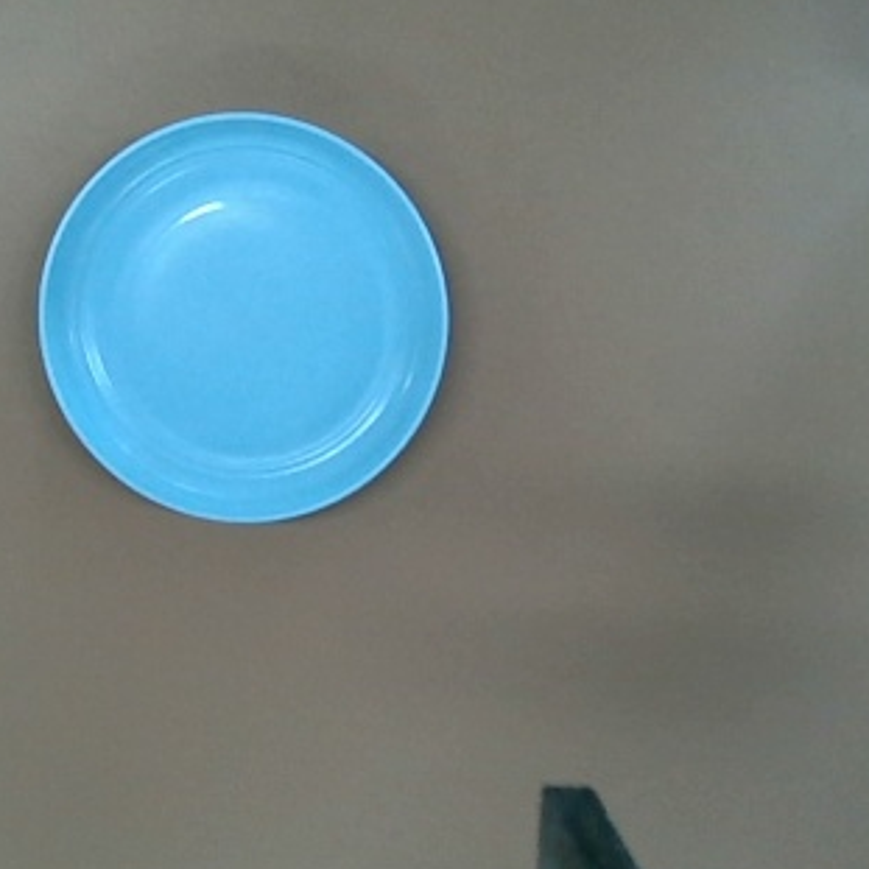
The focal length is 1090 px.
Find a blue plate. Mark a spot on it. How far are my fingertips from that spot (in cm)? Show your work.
Where the fingertips would meet: at (232, 811), depth: about 16.4 cm
Blue plate: at (244, 280), depth: about 54.2 cm
Forward = object depth - fingertip depth = 54.2 - 16.4 = 37.8 cm
Right of the fingertips: about -1.9 cm
Down from the fingertips: about -12.8 cm
Straight-line distance = sqrt(forward^2 + right^2 + down^2) = sqrt(37.8^2 + (-1.9)^2 + (-12.8)^2) = 40.0 cm
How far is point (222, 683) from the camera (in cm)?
58.6
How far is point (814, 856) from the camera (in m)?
0.595
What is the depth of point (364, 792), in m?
0.595
